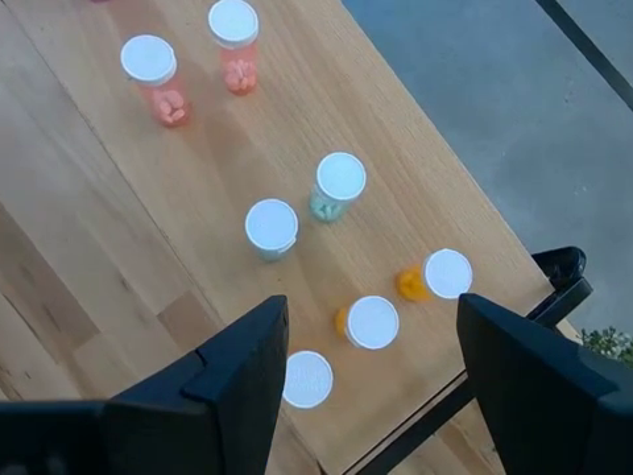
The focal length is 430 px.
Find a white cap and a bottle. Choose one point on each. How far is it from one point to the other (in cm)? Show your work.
White cap: at (309, 378), depth ≈ 20.3 cm
Bottle: at (148, 57), depth ≈ 21.9 cm
Offset across the image ≈ 18.0 cm
Depth offset = 21.9 - 20.3 = 1.6 cm
Distance = √(offset across the image² + depth offset²) = √(18.0² + 1.6²) = 18.1 cm
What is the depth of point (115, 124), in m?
0.27
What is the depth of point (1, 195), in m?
0.38
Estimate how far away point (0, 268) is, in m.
0.37
